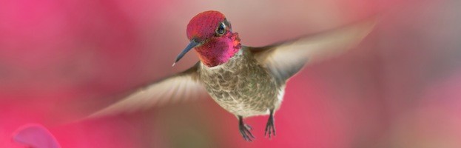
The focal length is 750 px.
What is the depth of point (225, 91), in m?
0.288
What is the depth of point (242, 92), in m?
0.293
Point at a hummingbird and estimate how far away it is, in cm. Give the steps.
Pixel: (240, 70)
Endpoints: (93, 115), (371, 30)
Size in the image = sqrt((371 - 93)**2 + (115 - 30)**2) = 291 px
Physical size ~ 11.3 cm
Depth = focal length * physical size / size in the image = 750 * 11.3 / 291 = 29.1 cm
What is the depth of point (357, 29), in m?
0.268
